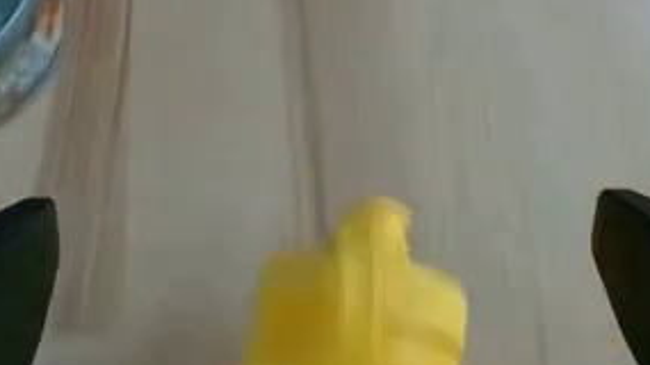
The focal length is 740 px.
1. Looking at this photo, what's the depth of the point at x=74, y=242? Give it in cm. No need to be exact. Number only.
20
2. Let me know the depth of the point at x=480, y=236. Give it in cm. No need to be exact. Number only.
22
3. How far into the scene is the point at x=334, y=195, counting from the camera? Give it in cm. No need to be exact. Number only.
22
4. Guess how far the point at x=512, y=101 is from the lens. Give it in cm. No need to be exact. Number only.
24
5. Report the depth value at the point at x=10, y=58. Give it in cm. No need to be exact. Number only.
19
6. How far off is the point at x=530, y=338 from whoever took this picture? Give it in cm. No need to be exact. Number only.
21
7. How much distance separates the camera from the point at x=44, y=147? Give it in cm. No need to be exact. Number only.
21
